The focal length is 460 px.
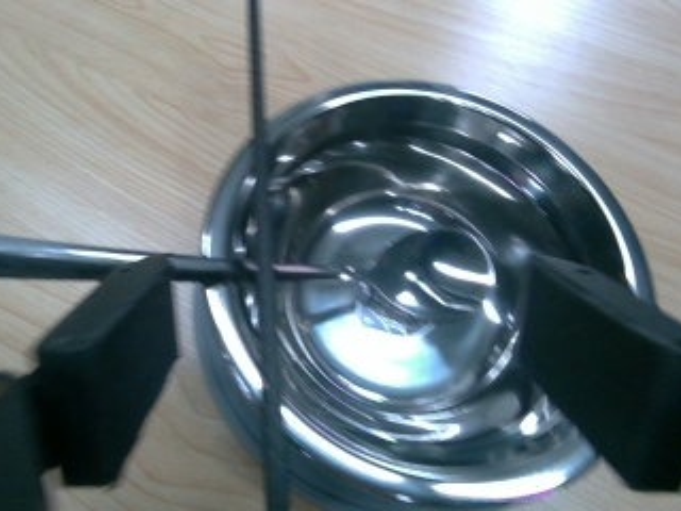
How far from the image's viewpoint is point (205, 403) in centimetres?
16.0

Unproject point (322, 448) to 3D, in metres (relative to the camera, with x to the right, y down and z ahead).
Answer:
(-0.005, 0.048, 0.115)

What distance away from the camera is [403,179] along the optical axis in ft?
0.60

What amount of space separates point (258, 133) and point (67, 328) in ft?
0.33

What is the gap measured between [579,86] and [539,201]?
0.396 ft

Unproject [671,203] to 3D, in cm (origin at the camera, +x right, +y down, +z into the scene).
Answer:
(15.5, -2.5, 22.9)

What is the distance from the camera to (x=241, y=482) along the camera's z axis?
15.1cm

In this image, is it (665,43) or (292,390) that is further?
(665,43)

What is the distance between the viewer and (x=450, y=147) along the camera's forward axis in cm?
17.8

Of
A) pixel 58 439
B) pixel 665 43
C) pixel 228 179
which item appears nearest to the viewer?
pixel 58 439

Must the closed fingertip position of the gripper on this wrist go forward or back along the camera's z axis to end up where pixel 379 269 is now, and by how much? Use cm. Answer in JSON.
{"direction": "forward", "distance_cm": 6.0}

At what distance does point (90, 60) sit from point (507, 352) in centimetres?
22.8

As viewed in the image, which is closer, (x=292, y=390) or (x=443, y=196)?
(x=292, y=390)

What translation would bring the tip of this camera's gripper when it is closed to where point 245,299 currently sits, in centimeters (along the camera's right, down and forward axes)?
(-2.8, 0.6, 2.2)

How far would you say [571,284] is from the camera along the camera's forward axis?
8.5cm

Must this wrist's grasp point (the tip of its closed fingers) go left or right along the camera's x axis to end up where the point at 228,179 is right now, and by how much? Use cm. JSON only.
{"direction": "left", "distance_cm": 3.5}

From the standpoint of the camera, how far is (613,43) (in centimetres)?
27.4

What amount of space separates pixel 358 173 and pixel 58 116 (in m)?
0.14

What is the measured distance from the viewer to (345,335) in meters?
0.17

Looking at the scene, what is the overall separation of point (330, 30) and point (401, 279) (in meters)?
0.15

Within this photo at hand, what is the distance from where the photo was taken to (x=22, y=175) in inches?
7.31

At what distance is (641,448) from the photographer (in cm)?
7.0

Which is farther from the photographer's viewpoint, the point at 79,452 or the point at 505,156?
the point at 505,156

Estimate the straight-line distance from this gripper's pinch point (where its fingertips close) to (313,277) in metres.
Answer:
0.05

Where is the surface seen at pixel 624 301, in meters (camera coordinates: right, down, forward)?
(0.046, 0.008, 0.079)

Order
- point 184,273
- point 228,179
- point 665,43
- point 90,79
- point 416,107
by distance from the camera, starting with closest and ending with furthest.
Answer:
1. point 184,273
2. point 228,179
3. point 416,107
4. point 90,79
5. point 665,43

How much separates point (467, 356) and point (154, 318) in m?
0.13
